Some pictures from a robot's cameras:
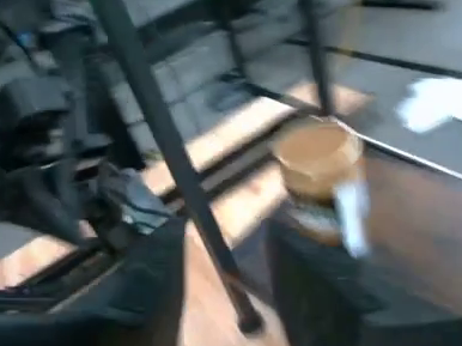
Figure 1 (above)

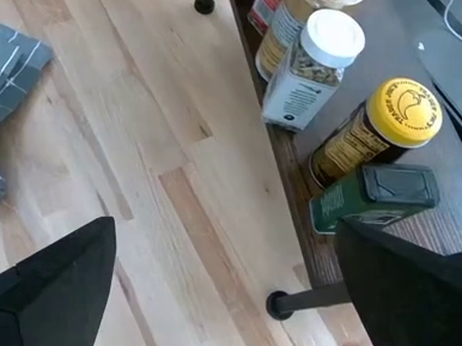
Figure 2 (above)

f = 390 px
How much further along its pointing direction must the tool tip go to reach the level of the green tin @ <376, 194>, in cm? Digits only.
14.0

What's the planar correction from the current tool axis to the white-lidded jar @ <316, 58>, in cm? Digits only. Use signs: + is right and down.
(+7.9, -3.1)

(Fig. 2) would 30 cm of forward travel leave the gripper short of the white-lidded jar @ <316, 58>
no

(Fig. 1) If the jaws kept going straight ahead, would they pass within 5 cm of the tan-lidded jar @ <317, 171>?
no

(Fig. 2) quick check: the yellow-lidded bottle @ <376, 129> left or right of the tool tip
right

